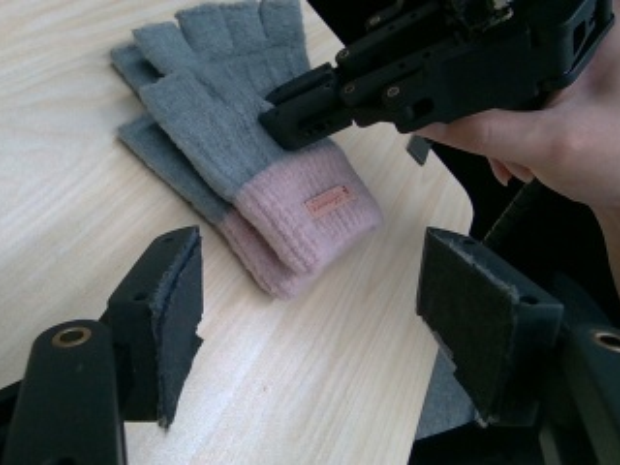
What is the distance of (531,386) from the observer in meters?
0.075

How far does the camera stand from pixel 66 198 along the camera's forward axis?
0.550 ft

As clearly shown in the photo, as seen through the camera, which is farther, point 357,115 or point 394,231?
point 394,231

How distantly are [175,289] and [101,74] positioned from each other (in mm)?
174

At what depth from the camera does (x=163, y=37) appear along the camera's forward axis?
7.98 inches

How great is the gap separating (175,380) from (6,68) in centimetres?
17.4

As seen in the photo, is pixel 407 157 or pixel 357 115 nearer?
pixel 357 115

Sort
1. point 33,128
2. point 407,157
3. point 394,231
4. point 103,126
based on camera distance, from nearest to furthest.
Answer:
point 33,128 < point 103,126 < point 394,231 < point 407,157

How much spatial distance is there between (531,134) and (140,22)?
0.212 m

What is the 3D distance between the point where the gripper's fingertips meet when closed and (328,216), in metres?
0.102

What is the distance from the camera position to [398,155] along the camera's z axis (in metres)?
0.359

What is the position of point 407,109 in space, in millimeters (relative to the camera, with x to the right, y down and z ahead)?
(38, -48, 169)

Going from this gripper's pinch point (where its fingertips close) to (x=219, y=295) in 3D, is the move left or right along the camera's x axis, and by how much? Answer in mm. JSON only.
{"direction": "left", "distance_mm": 43}

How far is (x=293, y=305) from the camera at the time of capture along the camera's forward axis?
0.731 ft

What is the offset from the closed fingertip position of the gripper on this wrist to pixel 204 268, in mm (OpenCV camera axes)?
(-51, 10, 83)

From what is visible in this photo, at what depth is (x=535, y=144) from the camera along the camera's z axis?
0.600 feet

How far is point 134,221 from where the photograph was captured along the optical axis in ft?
0.601

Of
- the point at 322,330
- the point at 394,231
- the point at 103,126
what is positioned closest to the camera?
the point at 103,126

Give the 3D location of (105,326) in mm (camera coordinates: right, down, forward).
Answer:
(-34, 16, 67)

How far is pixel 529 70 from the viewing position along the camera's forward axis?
0.508ft

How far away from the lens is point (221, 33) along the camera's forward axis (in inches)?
8.65

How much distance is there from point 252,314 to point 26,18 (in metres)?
0.178

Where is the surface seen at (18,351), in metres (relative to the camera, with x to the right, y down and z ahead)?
(-0.101, 0.041, 0.136)

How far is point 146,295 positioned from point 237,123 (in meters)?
0.146

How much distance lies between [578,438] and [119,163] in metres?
0.190

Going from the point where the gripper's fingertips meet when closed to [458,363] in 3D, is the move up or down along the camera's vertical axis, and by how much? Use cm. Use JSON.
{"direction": "down", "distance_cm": 1.9}
